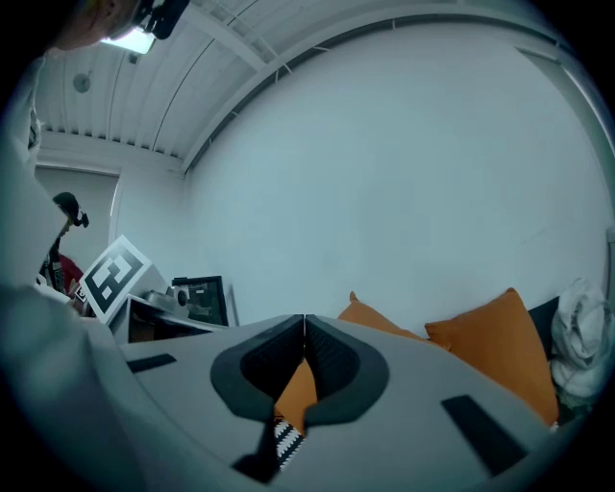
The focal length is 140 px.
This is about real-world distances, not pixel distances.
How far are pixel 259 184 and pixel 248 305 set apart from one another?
0.85 metres

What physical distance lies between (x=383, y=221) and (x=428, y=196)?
202 millimetres

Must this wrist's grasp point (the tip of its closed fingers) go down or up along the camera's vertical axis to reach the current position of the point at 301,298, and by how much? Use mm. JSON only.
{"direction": "down", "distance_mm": 220}

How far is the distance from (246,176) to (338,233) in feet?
2.82

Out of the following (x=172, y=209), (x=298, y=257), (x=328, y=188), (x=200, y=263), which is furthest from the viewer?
(x=172, y=209)

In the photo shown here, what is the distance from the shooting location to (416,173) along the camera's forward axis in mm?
464

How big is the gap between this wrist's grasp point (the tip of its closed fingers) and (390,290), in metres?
0.54

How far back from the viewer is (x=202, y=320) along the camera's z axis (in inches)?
35.43

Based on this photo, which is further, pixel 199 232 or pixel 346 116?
pixel 199 232

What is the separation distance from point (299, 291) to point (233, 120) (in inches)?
75.42

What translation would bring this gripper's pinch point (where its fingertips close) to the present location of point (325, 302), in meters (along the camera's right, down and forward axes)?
(0.094, 0.213, 0.547)

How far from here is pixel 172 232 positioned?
1.59 metres

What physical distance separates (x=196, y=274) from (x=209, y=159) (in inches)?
56.34

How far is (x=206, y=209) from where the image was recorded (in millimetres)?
1378

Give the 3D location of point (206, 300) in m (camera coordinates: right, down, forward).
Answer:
(-0.760, 0.414, 0.936)

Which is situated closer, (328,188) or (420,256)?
(420,256)

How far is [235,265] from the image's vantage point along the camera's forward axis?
40.75 inches

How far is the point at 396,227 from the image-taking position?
51.0 cm

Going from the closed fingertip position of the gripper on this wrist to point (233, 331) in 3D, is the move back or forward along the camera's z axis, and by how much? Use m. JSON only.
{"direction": "back", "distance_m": 0.038}

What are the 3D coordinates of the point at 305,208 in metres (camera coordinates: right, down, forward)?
(-0.008, -0.192, 0.730)

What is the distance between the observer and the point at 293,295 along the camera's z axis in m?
0.75

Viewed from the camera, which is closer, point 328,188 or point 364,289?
point 364,289

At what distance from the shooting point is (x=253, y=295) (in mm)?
925

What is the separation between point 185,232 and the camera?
1.72 meters

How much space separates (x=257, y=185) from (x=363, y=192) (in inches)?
27.96

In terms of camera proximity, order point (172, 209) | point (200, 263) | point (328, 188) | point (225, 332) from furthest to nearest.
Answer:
point (172, 209) > point (200, 263) > point (328, 188) > point (225, 332)

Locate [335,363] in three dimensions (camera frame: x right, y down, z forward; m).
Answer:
(0.016, 0.064, 0.065)
